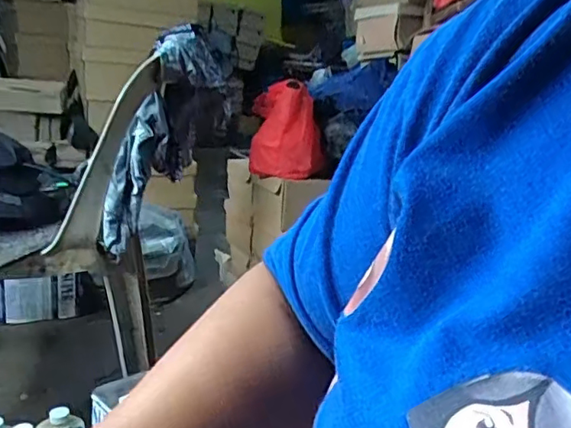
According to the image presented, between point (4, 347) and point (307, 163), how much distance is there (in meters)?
0.840

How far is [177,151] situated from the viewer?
3.463 ft

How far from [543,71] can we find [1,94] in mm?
1788

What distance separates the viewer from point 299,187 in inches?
44.05

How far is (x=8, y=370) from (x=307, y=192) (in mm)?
783

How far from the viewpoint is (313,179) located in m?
1.144

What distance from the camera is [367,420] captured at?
0.544ft

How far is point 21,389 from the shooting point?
1.234 meters

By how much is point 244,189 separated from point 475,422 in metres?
1.142

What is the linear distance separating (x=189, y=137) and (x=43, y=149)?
883 mm

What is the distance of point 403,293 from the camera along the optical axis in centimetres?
18.7

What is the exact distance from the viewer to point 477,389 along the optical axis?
6.03 inches

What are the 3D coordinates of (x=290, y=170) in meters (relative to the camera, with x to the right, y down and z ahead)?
(0.009, -0.086, 1.123)

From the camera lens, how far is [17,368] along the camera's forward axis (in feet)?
4.220

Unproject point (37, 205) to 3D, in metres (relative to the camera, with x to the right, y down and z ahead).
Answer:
(-0.433, -0.015, 0.992)

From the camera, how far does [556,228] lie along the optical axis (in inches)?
6.53

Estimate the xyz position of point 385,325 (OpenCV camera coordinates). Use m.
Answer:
(0.034, 0.038, 0.190)

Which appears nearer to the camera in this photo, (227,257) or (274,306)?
(274,306)

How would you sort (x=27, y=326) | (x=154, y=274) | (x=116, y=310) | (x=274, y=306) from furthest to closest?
(x=154, y=274)
(x=27, y=326)
(x=116, y=310)
(x=274, y=306)

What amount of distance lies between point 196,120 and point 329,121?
11.14 inches

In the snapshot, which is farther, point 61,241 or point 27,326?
point 27,326

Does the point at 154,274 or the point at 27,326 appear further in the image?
the point at 154,274

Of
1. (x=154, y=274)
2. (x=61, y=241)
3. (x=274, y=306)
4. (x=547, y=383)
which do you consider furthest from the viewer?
(x=154, y=274)
